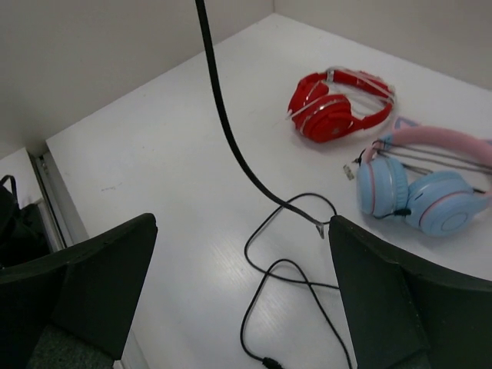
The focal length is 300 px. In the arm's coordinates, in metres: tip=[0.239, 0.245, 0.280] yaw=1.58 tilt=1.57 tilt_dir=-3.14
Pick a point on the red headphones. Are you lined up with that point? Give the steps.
Red headphones: at (321, 115)
Spot straight below the gripper: (288, 343)
Offset right in the picture ~ 0.081 m
Offset up in the picture ~ 0.304 m
Picture right, in the arm's axes = (cos(yaw), sin(yaw)) = (cos(1.58), sin(1.58)) = (-0.009, 1.000)
Picture up, in the arm's axes = (-sin(yaw), cos(yaw)) = (-1.000, -0.009)
Move = offset right * picture right + offset up * picture up = 0.081 * (-0.009, 1.000) + 0.304 * (-1.000, -0.009) = (-0.305, 0.078) m
Target = tip + move = (0.239, 0.245) + (-0.305, 0.078) = (-0.066, 0.323) m
Distance to move = sqrt((-0.305)**2 + 0.078**2) = 0.315 m
Lined up (within 0.02 m)? 0.315 >= 0.02, so no
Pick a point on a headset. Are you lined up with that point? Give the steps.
Headset: at (440, 204)
Spot straight below the gripper: (288, 343)
Offset right in the picture ~ 0.190 m
Offset up in the picture ~ 0.122 m
Picture right, in the arm's axes = (cos(yaw), sin(yaw)) = (cos(1.58), sin(1.58)) = (-0.009, 1.000)
Picture up, in the arm's axes = (-sin(yaw), cos(yaw)) = (-1.000, -0.009)
Move = offset right * picture right + offset up * picture up = 0.190 * (-0.009, 1.000) + 0.122 * (-1.000, -0.009) = (-0.124, 0.189) m
Target = tip + move = (0.239, 0.245) + (-0.124, 0.189) = (0.115, 0.434) m
Distance to move = sqrt((-0.124)**2 + 0.189**2) = 0.226 m
Lined up (within 0.02 m)? 0.226 >= 0.02, so no
